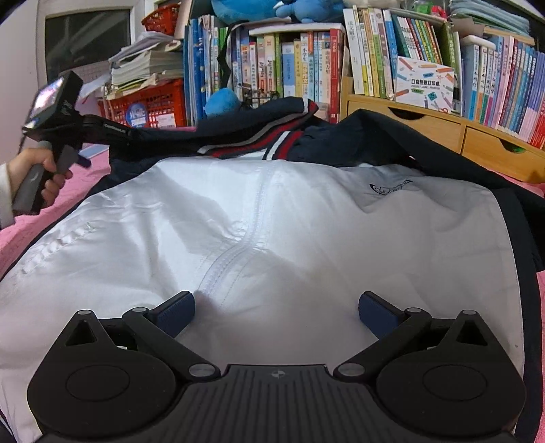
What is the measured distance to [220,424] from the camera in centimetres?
3.8

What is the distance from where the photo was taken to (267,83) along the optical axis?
1.597 feet

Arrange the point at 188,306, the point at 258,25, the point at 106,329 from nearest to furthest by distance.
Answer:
the point at 106,329 → the point at 188,306 → the point at 258,25

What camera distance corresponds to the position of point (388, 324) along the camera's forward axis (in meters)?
0.095

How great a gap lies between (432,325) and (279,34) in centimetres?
56.9

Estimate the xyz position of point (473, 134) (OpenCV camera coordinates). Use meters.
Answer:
(0.366, -0.190, 0.346)

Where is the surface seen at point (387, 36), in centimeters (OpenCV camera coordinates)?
(22.3, -40.4, 36.5)

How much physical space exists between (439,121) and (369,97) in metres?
0.143

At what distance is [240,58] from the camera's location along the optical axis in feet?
1.507

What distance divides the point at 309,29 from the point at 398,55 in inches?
7.42

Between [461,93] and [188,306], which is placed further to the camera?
[461,93]

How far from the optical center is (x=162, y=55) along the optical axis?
1.447 feet

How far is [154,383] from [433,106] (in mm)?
522

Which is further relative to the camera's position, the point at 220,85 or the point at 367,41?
the point at 220,85

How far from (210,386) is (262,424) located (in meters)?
0.016

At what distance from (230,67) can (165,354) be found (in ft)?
1.912

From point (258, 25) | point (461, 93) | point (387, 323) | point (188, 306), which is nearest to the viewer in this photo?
point (387, 323)

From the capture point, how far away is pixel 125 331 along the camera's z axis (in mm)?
73

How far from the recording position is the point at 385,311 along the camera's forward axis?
98 millimetres

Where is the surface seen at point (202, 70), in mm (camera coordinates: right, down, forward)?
(-172, -376, 475)

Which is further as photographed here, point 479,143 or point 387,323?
point 479,143

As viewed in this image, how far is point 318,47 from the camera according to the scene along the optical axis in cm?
41.1

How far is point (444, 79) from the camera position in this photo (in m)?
0.324
